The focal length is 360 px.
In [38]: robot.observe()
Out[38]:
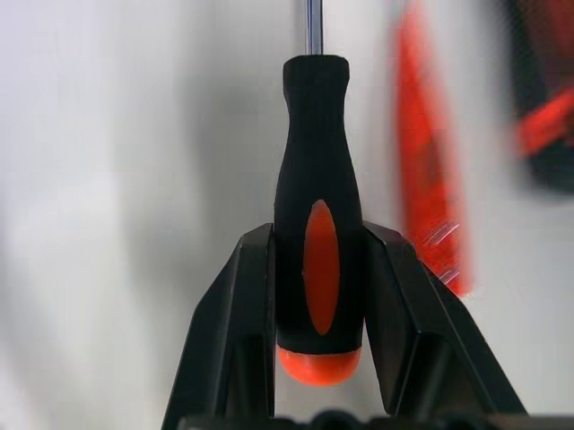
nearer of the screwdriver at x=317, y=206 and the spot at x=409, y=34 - the screwdriver at x=317, y=206
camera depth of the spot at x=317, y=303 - 82 mm
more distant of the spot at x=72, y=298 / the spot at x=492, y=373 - the spot at x=72, y=298
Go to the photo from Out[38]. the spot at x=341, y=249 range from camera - 83 mm
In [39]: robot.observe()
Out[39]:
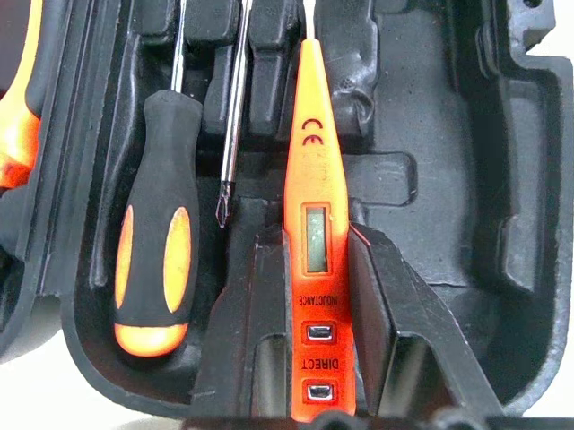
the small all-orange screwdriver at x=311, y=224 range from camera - 87 mm
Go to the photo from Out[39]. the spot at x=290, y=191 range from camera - 90 mm
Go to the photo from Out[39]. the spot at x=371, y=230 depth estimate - 89 mm
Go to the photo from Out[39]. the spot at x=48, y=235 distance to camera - 103 mm
